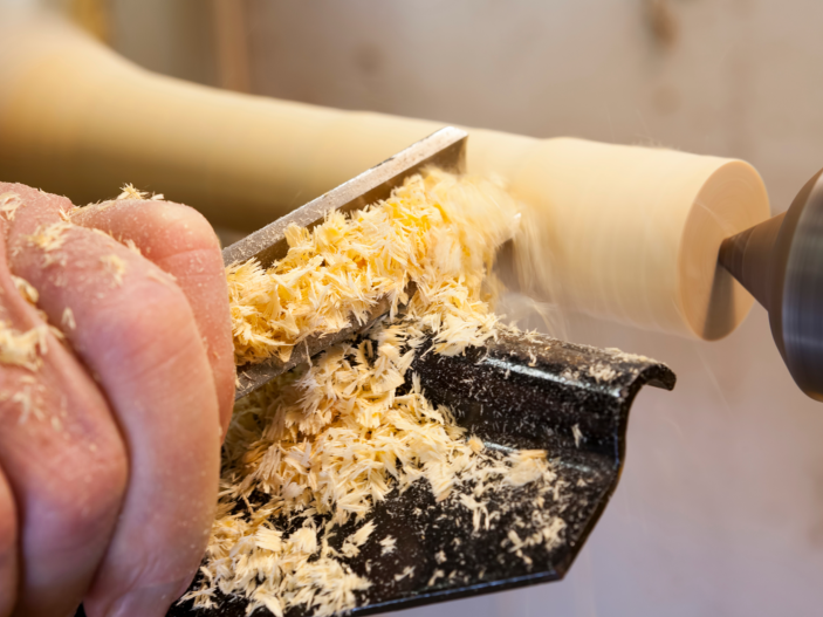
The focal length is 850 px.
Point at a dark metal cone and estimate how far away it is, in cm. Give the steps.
Position in the image: (753, 258)
Edge pixels: (749, 292), (758, 224)
Span in the image = √((758 - 749)² + (292 - 224)²) = 69 px
Physical span ≈ 1.4 cm
Distance from the camera = focal length × physical span / span in the image = 850 × 1.4 / 69 = 17.2 cm
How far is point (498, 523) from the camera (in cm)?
13.0
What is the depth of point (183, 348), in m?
0.119
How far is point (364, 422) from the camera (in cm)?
15.5
